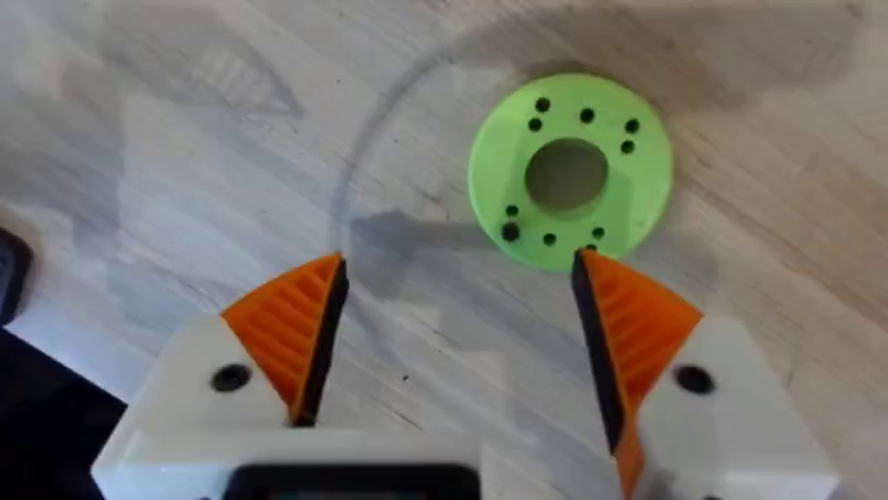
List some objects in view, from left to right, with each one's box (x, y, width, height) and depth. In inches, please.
1. black plastic object: [0, 228, 33, 98]; 11.6 in
2. green plastic ring: [468, 74, 205, 197]; 8.6 in

